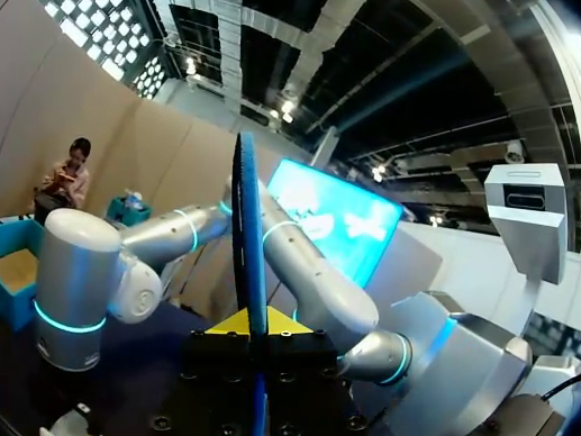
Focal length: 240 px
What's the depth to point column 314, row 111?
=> It's roughly 665.8 centimetres from the lens.
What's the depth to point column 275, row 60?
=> It's roughly 498.3 centimetres from the lens.
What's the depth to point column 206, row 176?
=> It's roughly 222.2 centimetres from the lens.
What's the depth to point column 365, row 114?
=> It's roughly 513.8 centimetres from the lens.
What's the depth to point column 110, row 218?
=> It's roughly 154.1 centimetres from the lens.
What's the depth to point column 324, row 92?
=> It's roughly 561.7 centimetres from the lens.
